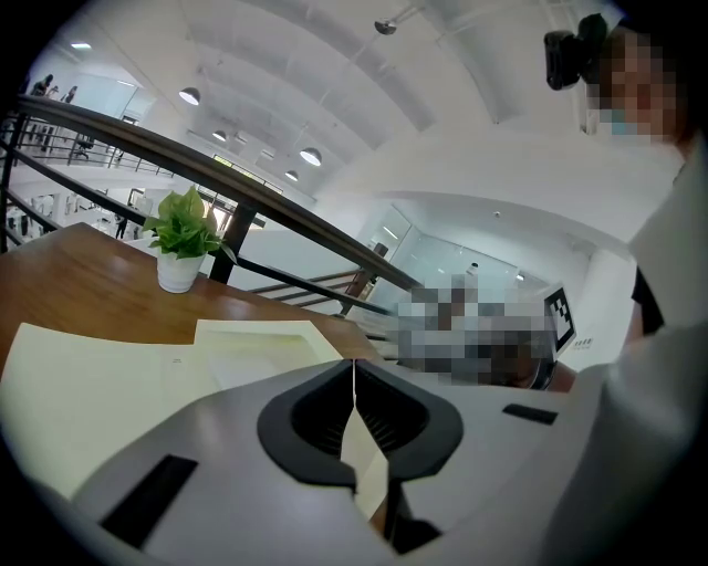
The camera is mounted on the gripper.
> is the camera less than 0.79 meters away from point (288, 234)
Return a boolean.
False
> Estimate depth: point (437, 138). Report lengths in m. Round it. Leave out the unit.
2.1
> Based on this photo, what's the distance between point (268, 365) and point (221, 303), in m? Round it. Leave out the unit.
0.2
